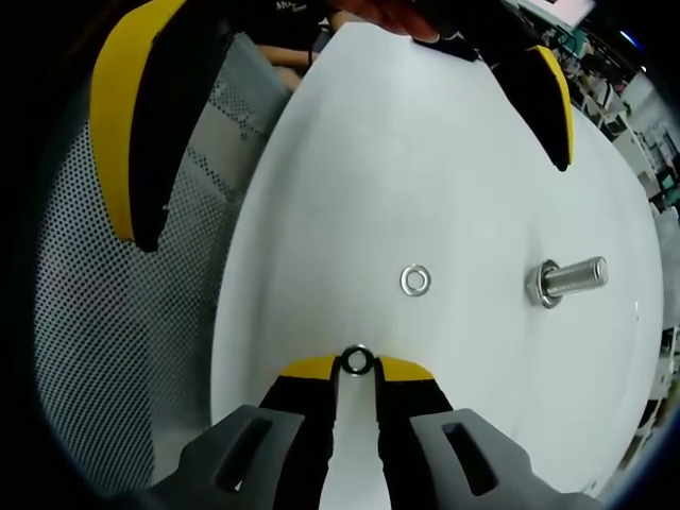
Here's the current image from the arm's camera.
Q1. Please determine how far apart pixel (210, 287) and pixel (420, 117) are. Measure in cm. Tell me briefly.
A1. Straight-line distance, pixel (210, 287) to pixel (420, 117): 22.4 cm.

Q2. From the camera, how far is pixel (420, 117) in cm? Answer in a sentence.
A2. Seen from the camera, pixel (420, 117) lies at a depth of 16.6 cm.

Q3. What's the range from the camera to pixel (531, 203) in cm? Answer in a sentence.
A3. From where the picture was taken, pixel (531, 203) is about 14.7 cm away.

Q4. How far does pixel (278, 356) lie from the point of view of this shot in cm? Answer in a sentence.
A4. Judging by eye, pixel (278, 356) is 12.3 cm from the camera.

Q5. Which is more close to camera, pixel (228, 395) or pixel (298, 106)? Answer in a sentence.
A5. When pixel (228, 395) and pixel (298, 106) are compared by distance to the camera, the closer is pixel (228, 395).

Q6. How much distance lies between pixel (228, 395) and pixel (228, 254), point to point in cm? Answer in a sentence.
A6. Measured in 3D, the distance from pixel (228, 395) to pixel (228, 254) is 9.7 cm.

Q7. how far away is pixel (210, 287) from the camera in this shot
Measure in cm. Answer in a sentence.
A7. From the viewpoint of this photo, pixel (210, 287) is 14.7 cm away.

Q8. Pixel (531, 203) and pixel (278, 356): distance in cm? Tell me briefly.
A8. Going straight from pixel (531, 203) to pixel (278, 356) covers 23.2 cm.

